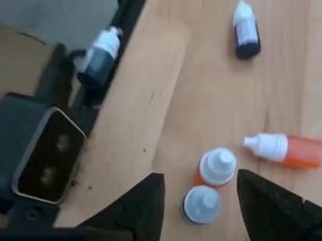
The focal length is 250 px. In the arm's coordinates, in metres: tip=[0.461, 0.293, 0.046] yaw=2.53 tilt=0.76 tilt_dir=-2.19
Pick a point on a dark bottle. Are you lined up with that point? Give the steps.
Dark bottle: at (99, 56)
Where the gripper would land, going straight down: (200, 181)
Offset right in the picture ≈ -0.065 m
Offset up in the picture ≈ 0.090 m
Picture right, in the arm's axes = (cos(yaw), sin(yaw)) = (cos(2.53), sin(2.53)) = (-0.819, 0.574)
Picture up, in the arm's axes = (-sin(yaw), cos(yaw)) = (-0.574, -0.819)
Move = offset right · picture right + offset up · picture up = -0.065 · (-0.819, 0.574) + 0.090 · (-0.574, -0.819) = (0.002, -0.111) m
Target = tip + move = (0.461, 0.293) + (0.002, -0.111) = (0.463, 0.182) m
Distance to move = √(0.002² + (-0.111)²) = 0.111 m
Lined up (within 0.02 m)? 0.111 ≥ 0.02, so no
